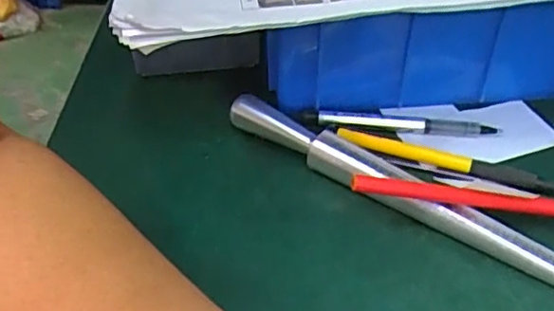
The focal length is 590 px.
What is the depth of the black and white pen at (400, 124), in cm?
36.7
